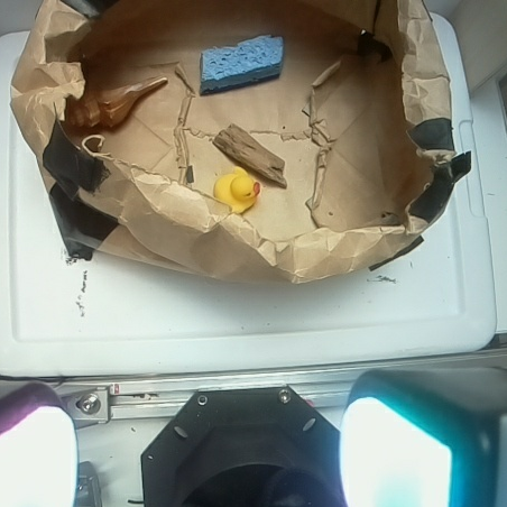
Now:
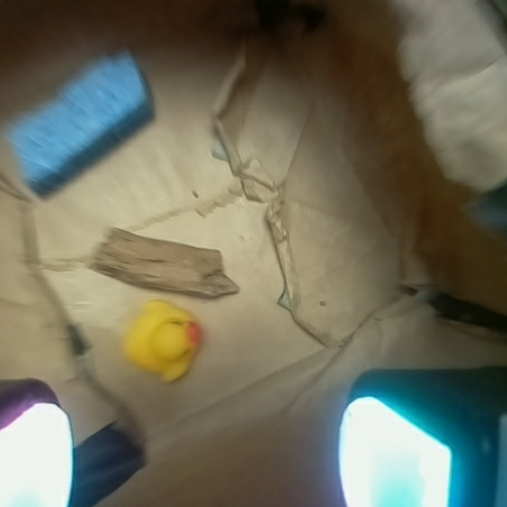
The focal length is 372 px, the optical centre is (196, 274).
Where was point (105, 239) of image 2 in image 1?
[226, 128]
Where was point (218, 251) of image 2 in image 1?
[283, 161]
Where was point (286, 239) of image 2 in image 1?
[324, 168]
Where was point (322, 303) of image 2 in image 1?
[330, 213]
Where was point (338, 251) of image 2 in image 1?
[350, 188]
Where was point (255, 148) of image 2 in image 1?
[327, 115]
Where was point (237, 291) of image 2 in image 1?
[285, 186]
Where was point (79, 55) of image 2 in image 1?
[253, 29]
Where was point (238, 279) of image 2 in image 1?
[288, 181]
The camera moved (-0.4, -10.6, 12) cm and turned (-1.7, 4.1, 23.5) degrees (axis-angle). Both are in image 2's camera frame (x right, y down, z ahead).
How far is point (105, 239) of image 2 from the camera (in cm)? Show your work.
Same point in image 1: (226, 128)
Lens distortion: small
With the camera's turn undone = (226, 128) rotated by (1.7, -4.1, -23.5) degrees = (136, 121)
Parallax in y = 121 - 239 = -118 px
Pixels from centre = 121 - 274 = -153 px
Depth = (focal length * move down - pixels from centre * move ahead) / parallax = (372 * (-10.6) - (-153) * 12) / (-118) = (-3943.2 - (-1836)) / (-118) = -2107.2 / (-118) = 17.9 cm
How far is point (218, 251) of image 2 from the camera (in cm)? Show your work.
Same point in image 1: (283, 161)
Lens distortion: small
With the camera's turn undone = (283, 161) rotated by (1.7, -4.1, -23.5) degrees = (203, 130)
Parallax in y = 130 - 251 = -121 px
Pixels from centre = 130 - 274 = -144 px
Depth = (focal length * move down - pixels from centre * move ahead) / parallax = (372 * (-10.6) - (-144) * 12) / (-121) = (-3943.2 - (-1728)) / (-121) = -2215.2 / (-121) = 18.3 cm
